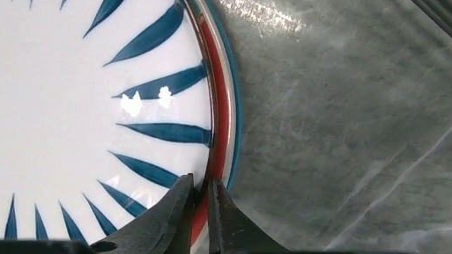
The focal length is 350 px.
What is the current distance between the fingertips and the navy-striped plate near (x=73, y=90) in cm? Tell me briefly.
Answer:
It measures 8.8 centimeters.
